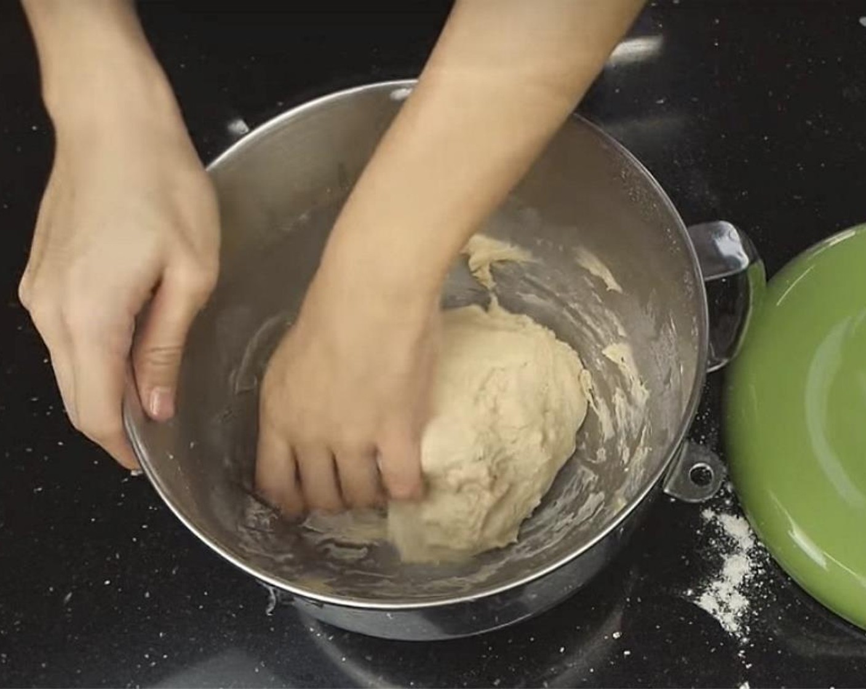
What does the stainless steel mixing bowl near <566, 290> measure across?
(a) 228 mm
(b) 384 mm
(a) 228 mm
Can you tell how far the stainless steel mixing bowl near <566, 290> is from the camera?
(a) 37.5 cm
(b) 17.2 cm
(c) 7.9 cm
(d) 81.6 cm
(d) 81.6 cm
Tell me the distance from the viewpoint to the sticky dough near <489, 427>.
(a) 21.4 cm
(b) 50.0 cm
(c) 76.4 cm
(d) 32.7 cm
(c) 76.4 cm
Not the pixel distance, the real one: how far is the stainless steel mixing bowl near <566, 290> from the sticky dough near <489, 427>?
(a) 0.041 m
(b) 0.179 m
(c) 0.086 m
(c) 0.086 m
